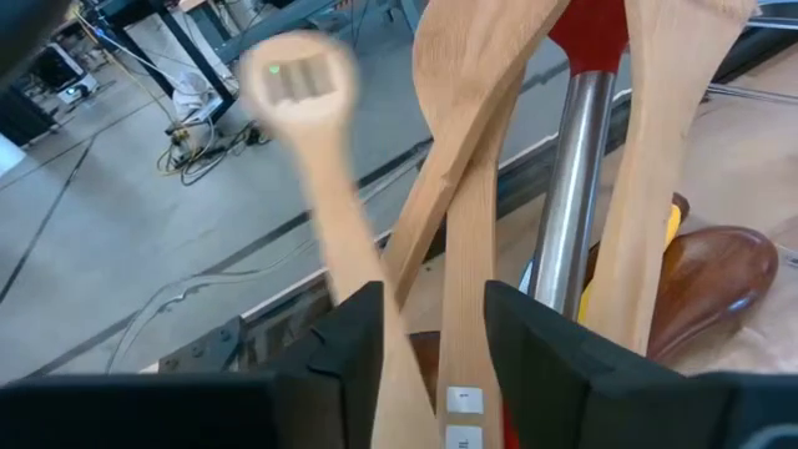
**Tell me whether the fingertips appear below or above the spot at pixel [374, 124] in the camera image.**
below

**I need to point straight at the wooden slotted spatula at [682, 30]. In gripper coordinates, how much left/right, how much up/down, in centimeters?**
right by 7.4; up by 7.0

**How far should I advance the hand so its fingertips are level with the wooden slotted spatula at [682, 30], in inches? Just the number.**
1.4

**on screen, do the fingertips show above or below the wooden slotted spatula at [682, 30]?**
below

